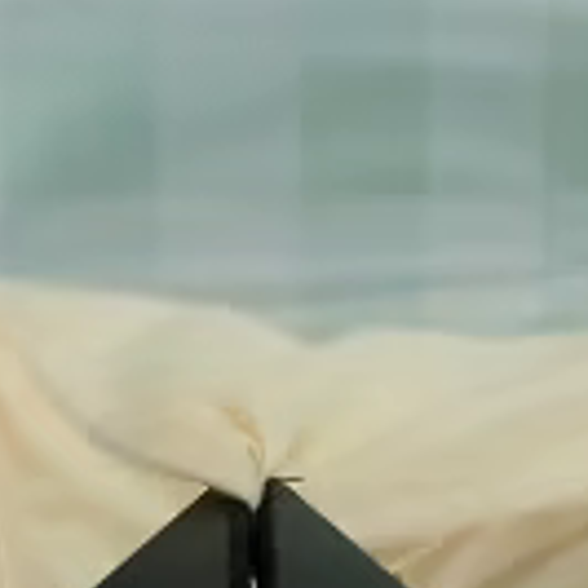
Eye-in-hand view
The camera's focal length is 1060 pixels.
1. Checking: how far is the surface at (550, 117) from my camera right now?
Close to 0.297 m.
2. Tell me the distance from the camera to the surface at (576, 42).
Depth: 0.299 m.
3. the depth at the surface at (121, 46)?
0.250 m from the camera.
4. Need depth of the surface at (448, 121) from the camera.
I'd say 0.285 m.
